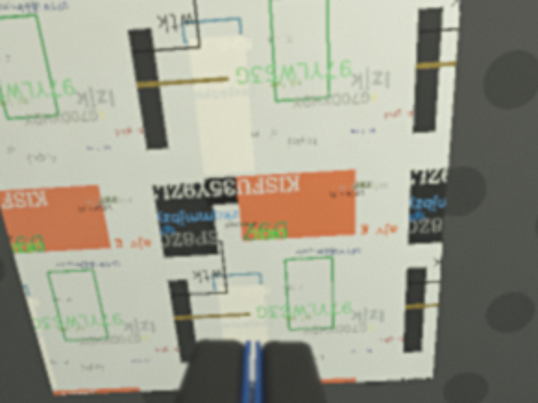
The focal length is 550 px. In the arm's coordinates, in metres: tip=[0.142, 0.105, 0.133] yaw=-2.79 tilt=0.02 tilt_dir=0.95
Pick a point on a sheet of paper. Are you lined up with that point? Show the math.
Sheet of paper: at (202, 15)
Spot straight below the gripper: (263, 146)
Gap right in the image ≈ -0.027 m
Gap up in the image ≈ 0.055 m
Image right, in the arm's axes = (cos(yaw), sin(yaw)) = (cos(-2.79), sin(-2.79)) = (-0.939, -0.344)
Image up, in the arm's axes = (-sin(yaw), cos(yaw)) = (0.344, -0.939)
Move = gap right × image right + gap up × image up = -0.027 × (-0.939, -0.344) + 0.055 × (0.344, -0.939) = (0.044, -0.042) m
Target = tip + move = (0.142, 0.105) + (0.044, -0.042) = (0.186, 0.063) m
Length of the move = √(0.044² + (-0.042)²) = 0.061 m
Lined up (within 0.02 m)? 0.061 ≥ 0.02, so no
